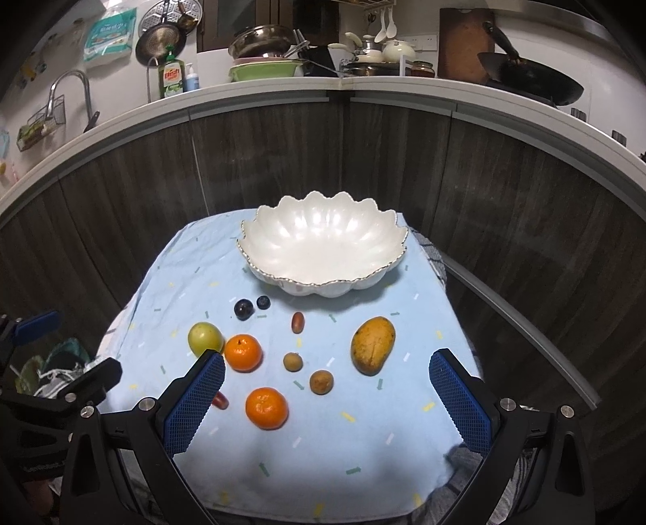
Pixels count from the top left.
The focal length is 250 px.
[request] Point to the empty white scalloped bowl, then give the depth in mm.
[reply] 323,246, 473 millimetres
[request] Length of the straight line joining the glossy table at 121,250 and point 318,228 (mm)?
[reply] glossy table not found
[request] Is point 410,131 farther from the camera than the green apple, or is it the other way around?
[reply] point 410,131
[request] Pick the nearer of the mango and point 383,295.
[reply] the mango
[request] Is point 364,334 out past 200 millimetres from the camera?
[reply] yes
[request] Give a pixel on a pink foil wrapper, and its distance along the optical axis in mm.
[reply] can't see any pink foil wrapper
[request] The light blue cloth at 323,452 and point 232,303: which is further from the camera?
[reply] point 232,303
